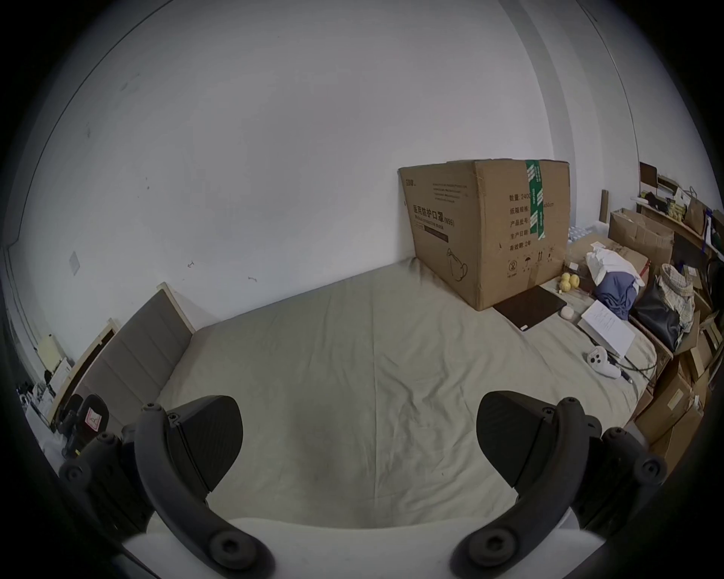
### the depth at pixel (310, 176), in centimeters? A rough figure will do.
92

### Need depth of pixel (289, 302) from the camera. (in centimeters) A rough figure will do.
109

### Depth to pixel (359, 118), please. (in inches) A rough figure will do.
32

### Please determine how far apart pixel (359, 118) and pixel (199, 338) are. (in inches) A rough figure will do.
59

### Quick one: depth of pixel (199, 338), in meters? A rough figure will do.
1.02

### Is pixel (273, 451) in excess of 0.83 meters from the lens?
No

